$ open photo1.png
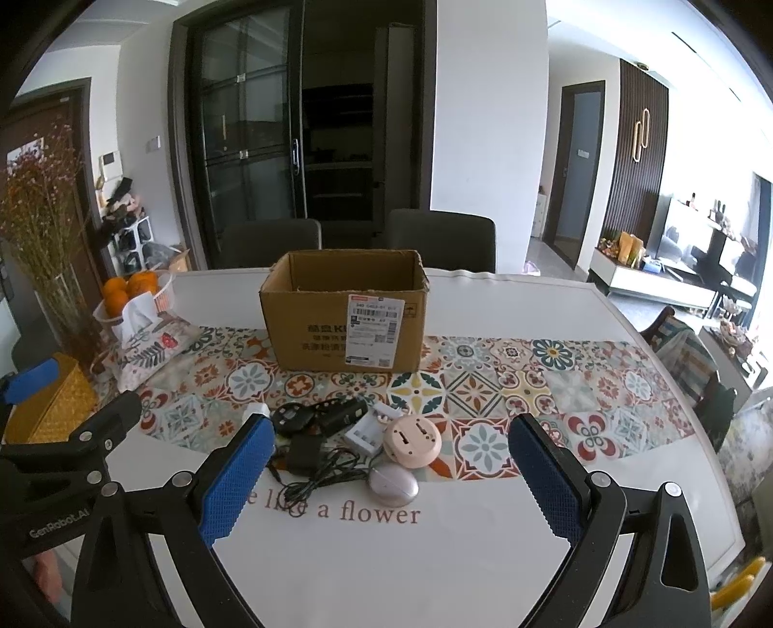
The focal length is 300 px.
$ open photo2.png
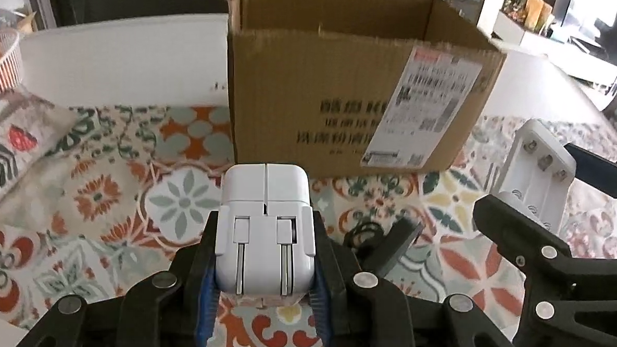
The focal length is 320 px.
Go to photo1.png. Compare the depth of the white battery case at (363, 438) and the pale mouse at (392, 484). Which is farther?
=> The white battery case.
